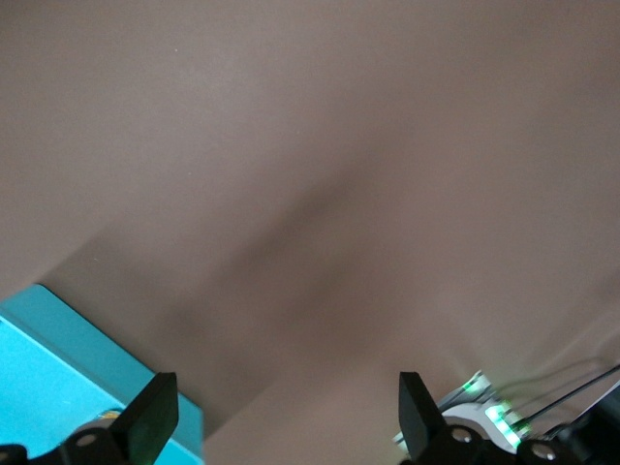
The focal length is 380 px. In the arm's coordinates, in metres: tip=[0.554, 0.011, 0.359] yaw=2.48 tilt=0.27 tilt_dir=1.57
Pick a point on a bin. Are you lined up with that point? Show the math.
Bin: at (58, 350)
Spot straight below the gripper: (258, 204)
Offset right in the picture ≈ -0.233 m
Offset up in the picture ≈ -0.130 m
Picture right, in the arm's axes = (cos(yaw), sin(yaw)) = (cos(2.48), sin(2.48)) = (-0.789, 0.614)
Picture up, in the arm's axes = (-sin(yaw), cos(yaw)) = (-0.614, -0.789)
Move = offset right × picture right + offset up × picture up = -0.233 × (-0.789, 0.614) + (-0.130) × (-0.614, -0.789) = (0.264, -0.040) m
Goal = tip + move = (0.554, 0.011) + (0.264, -0.040) = (0.818, -0.029) m
Length of the move = √(0.264² + (-0.040)²) = 0.267 m
Lined up (within 0.02 m)? 0.267 ≥ 0.02, so no
